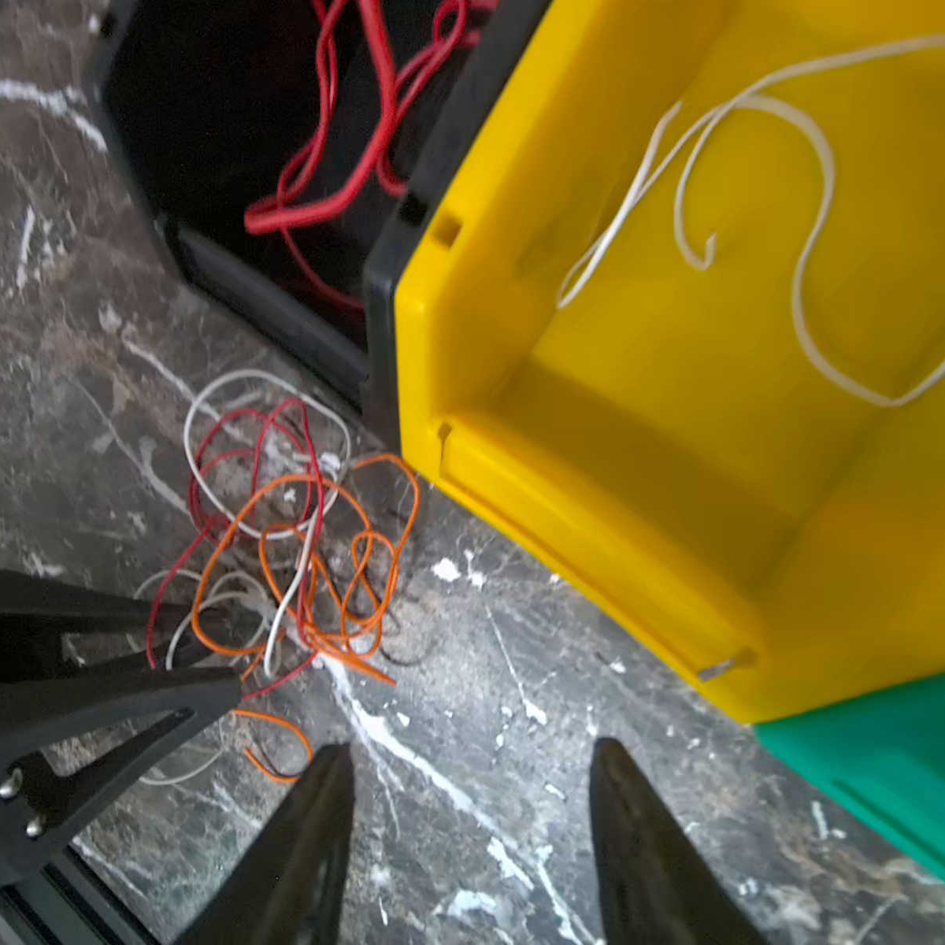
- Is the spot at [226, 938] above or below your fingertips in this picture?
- Below
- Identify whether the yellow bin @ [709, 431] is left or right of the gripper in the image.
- Right
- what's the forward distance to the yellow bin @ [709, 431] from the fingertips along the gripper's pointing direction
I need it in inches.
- Around 4 inches
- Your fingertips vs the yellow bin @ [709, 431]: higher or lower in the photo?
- Lower
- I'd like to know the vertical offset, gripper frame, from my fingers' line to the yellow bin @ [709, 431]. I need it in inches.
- Up: 1 inch
